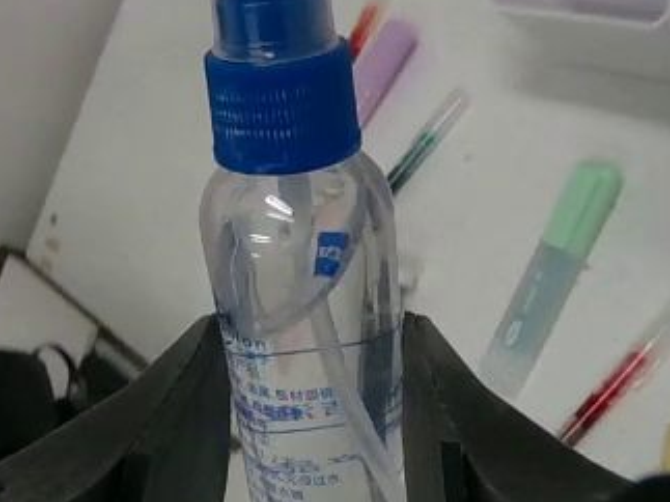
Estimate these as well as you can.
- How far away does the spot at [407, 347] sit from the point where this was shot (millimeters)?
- 129 millimeters
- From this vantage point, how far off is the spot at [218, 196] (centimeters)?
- 12.4 centimeters
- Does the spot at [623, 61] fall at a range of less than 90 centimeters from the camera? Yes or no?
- yes
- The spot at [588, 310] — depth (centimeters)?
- 38.5 centimeters
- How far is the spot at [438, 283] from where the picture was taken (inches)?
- 17.7 inches
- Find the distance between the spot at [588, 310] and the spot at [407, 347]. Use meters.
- 0.279 meters
